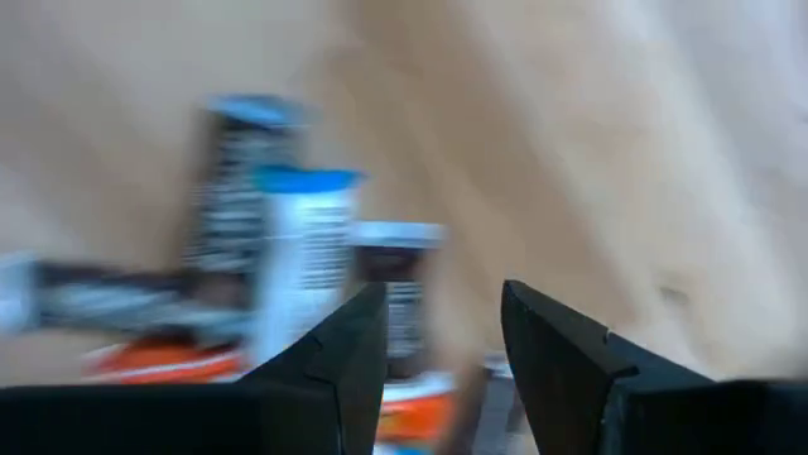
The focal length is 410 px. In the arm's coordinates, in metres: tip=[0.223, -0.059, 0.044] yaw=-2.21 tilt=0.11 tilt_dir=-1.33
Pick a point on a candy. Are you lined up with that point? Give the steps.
Candy: at (272, 272)
Spot straight below the gripper: (432, 242)
Error right in the picture ≈ -0.058 m
Error up in the picture ≈ -0.007 m
Picture right, in the arm's axes = (cos(yaw), sin(yaw)) = (cos(-2.21), sin(-2.21)) = (-0.597, -0.803)
Picture up, in the arm's axes = (-sin(yaw), cos(yaw)) = (0.803, -0.597)
Move = error right × picture right + error up × picture up = -0.058 × (-0.597, -0.803) + (-0.007) × (0.803, -0.597) = (0.029, 0.051) m
Target = tip + move = (0.223, -0.059) + (0.029, 0.051) = (0.252, -0.008) m
Distance to move = √(0.029² + 0.051²) = 0.059 m
Lined up (within 0.02 m)? 0.059 ≥ 0.02, so no
